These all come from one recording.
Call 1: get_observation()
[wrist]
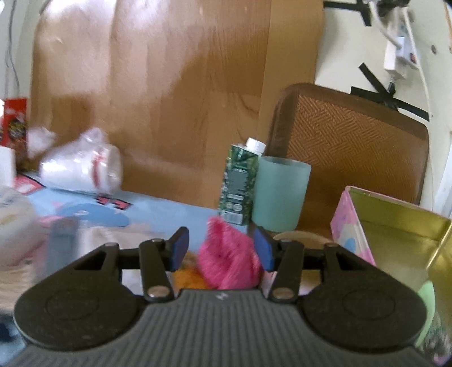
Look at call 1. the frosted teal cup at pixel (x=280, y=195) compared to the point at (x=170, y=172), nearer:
The frosted teal cup at pixel (x=280, y=195).
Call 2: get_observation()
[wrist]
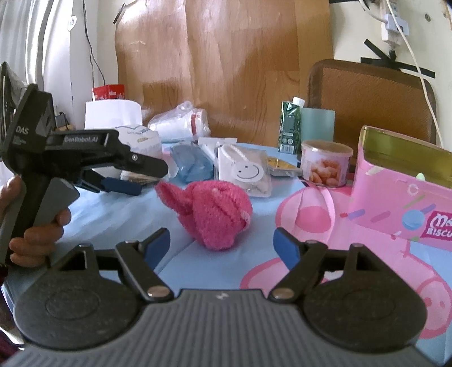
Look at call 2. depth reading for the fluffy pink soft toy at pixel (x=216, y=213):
16.6 cm.
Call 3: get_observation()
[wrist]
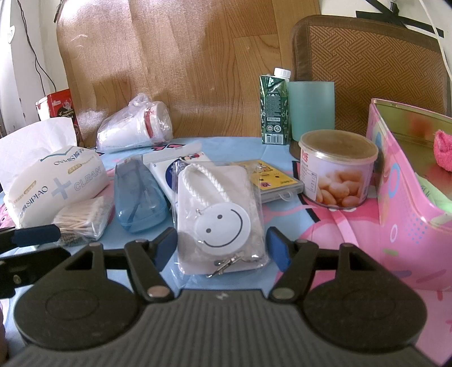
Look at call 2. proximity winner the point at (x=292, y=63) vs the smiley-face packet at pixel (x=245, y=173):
The smiley-face packet at pixel (x=245, y=173).
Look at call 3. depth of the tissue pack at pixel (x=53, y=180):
20.1 cm.
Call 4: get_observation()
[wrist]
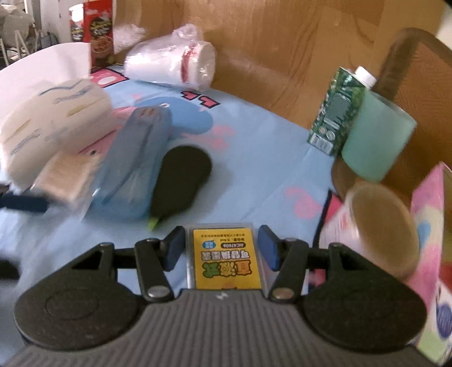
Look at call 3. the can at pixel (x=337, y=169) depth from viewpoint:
16.5 cm.
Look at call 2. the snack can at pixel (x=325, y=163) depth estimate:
27.5 cm.
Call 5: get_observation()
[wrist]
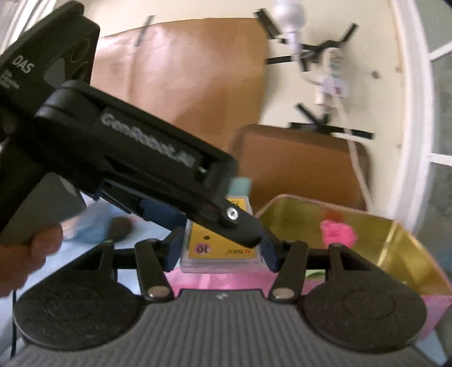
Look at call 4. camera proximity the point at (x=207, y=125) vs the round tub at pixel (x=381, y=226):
The round tub at pixel (x=381, y=226).
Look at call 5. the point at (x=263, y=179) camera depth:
49.3 cm.
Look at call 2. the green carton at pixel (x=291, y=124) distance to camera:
44.3 cm.
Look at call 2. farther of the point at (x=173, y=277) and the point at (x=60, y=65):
The point at (x=60, y=65).
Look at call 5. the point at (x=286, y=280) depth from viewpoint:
6.1 cm.
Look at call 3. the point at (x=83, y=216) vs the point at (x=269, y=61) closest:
The point at (x=83, y=216).
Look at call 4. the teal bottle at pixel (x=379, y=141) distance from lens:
20.2 cm.
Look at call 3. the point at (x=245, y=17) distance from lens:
30.2 cm.
